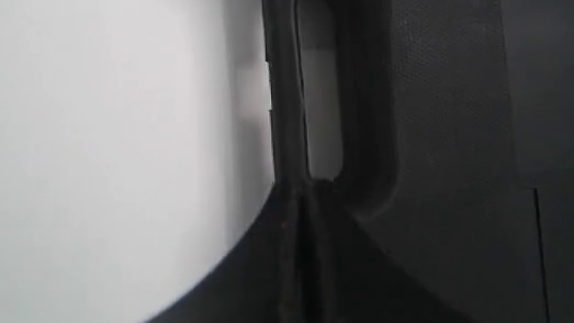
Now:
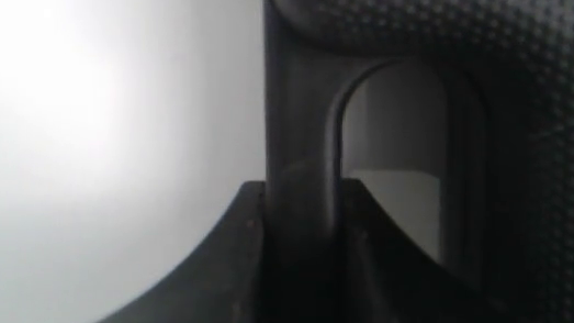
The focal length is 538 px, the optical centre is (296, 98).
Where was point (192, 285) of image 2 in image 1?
on the gripper
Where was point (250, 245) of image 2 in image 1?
on the gripper
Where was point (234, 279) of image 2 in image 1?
on the gripper
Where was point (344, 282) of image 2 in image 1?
on the gripper
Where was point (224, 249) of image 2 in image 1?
on the gripper
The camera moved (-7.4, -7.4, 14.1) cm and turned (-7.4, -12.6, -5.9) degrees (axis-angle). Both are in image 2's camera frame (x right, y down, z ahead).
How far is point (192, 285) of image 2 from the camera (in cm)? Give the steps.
In image 1: it moves with the camera, so can't triangulate
Depth ≈ 7.6 cm
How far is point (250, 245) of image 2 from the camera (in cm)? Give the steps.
In image 1: it moves with the camera, so can't triangulate
Depth ≈ 9.0 cm
